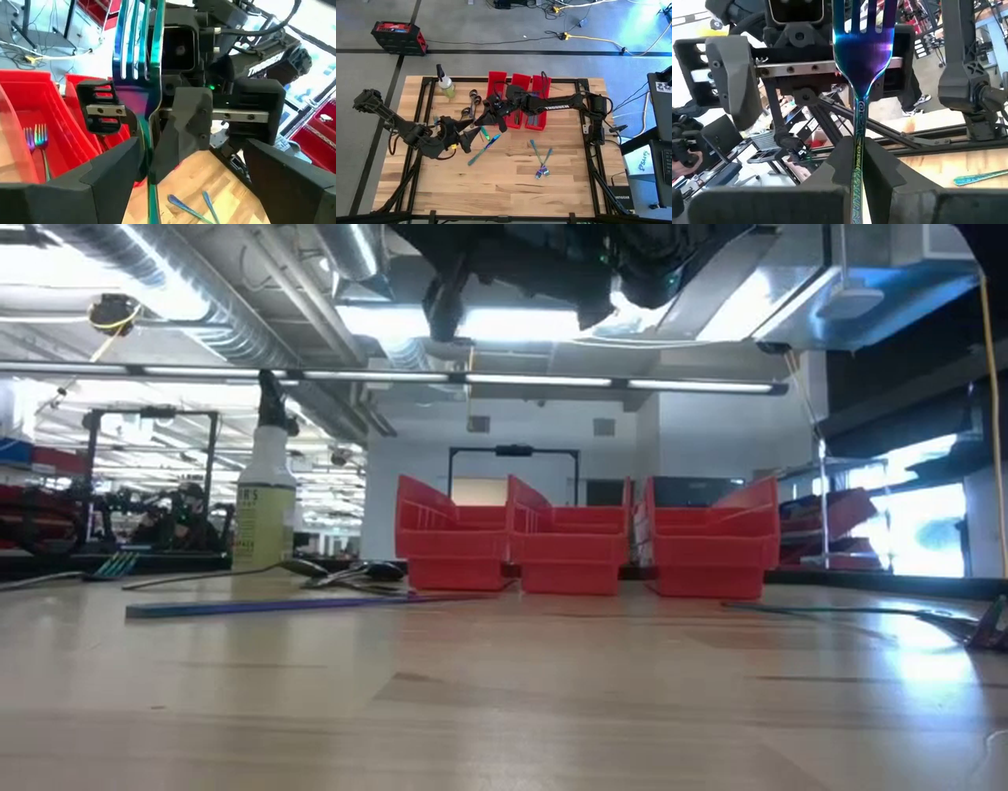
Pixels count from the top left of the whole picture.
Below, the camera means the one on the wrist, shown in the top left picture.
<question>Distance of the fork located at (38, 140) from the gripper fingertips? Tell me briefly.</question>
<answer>roughly 42.4 centimetres</answer>
